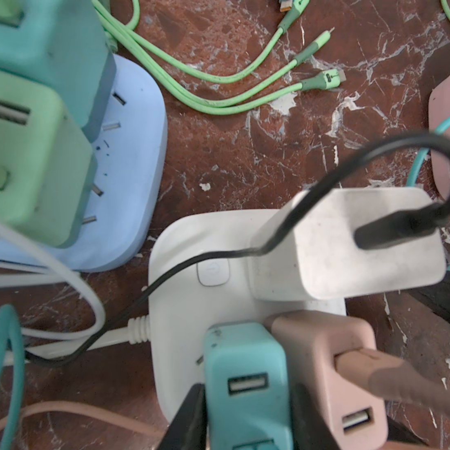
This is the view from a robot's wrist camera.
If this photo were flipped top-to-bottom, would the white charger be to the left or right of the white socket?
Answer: right
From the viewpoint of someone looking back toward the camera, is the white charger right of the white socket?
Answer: no
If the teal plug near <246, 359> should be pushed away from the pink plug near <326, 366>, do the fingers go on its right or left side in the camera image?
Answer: right
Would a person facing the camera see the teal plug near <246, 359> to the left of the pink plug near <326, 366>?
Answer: no
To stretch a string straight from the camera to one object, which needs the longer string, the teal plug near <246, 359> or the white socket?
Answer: the white socket
